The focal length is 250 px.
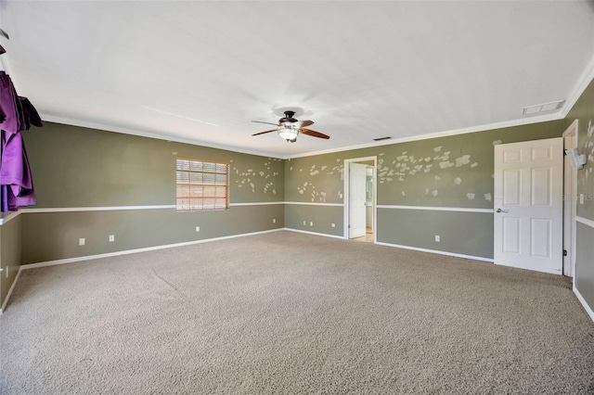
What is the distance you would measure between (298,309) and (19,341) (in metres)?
2.30

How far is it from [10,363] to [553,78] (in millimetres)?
5258

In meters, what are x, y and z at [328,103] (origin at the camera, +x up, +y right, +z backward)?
(1.22, 0.40, -3.23)

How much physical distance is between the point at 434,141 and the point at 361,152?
164 cm

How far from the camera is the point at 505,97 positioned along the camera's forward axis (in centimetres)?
309

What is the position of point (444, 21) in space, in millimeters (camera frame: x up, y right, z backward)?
(1216, 1017, -1719)

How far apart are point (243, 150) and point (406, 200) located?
419 centimetres

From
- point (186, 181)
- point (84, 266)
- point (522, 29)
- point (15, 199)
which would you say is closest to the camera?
point (522, 29)

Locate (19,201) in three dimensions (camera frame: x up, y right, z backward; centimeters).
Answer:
(-4, -266, -238)

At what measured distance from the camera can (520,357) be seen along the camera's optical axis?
182cm

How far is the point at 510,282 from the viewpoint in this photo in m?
3.33

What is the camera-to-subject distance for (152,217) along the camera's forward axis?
5117 mm

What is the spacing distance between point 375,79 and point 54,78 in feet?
11.0

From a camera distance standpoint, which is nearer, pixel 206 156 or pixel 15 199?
pixel 15 199

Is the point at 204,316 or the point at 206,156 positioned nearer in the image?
the point at 204,316

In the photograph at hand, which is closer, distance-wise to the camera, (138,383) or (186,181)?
(138,383)

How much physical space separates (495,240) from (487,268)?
1.84 feet

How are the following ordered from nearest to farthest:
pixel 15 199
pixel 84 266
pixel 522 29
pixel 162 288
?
pixel 522 29 → pixel 15 199 → pixel 162 288 → pixel 84 266

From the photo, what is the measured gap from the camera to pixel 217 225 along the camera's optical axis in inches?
243

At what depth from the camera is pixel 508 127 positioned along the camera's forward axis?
4.16 metres

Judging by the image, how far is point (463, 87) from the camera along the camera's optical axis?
2799 mm

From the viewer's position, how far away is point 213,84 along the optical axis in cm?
272

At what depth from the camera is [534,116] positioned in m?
3.81
